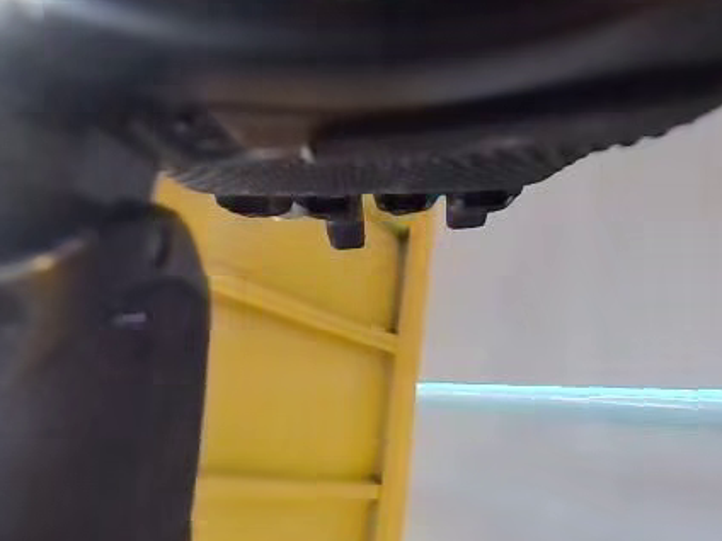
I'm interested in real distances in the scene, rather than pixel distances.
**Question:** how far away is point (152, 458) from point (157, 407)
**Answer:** 7 mm

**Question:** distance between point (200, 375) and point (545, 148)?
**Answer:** 55 mm

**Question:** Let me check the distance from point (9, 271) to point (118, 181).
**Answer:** 17 mm

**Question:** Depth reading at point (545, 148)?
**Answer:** 67 mm

